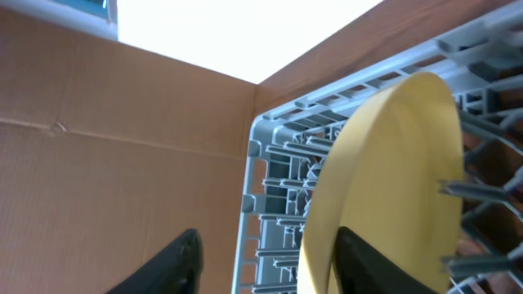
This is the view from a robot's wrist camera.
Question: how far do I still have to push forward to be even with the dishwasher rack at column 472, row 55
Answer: 5.6 in.

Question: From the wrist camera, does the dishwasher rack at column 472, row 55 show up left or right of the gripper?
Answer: Right.

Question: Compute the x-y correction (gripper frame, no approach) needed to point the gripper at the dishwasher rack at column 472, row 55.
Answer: 6.3 in to the right, then 1.8 in up.

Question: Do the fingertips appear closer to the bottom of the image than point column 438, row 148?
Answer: Yes.

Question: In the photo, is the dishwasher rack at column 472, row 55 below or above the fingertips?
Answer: Above.

